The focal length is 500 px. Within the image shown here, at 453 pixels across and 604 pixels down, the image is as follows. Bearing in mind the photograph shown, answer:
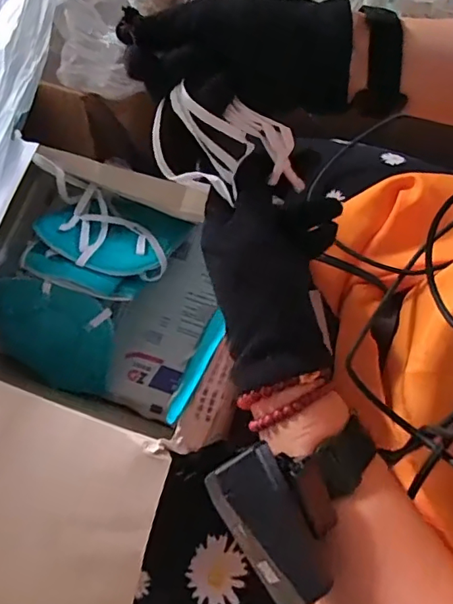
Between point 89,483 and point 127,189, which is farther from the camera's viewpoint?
point 127,189

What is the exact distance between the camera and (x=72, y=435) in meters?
0.42

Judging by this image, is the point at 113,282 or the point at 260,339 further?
the point at 113,282

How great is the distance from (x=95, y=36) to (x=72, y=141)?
156 mm

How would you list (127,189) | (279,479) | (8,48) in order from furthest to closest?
(127,189), (8,48), (279,479)

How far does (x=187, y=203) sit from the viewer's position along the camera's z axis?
45.1 centimetres

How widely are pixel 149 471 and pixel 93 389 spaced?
0.16 meters

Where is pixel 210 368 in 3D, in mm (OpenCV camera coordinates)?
(-10, 47, 421)

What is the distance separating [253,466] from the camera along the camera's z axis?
28.0cm

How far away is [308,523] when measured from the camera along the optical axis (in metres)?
0.28

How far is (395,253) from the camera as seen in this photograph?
472 millimetres

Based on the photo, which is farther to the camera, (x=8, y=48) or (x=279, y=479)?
(x=8, y=48)

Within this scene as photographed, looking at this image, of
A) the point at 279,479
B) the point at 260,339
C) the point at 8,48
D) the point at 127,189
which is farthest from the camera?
the point at 127,189

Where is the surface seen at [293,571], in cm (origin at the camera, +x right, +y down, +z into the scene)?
(3.4, 12.0, 26.8)

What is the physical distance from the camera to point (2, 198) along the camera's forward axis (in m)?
0.45

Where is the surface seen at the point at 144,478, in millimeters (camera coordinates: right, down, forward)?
(-54, 117, 405)

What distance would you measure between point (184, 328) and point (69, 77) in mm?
286

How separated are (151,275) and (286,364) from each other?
8.31 inches

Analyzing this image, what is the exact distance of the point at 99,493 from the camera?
1.373 feet

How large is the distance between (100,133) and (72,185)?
149mm

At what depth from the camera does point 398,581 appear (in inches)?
10.96

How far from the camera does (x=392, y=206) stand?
0.47 metres

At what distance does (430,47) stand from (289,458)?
260 mm
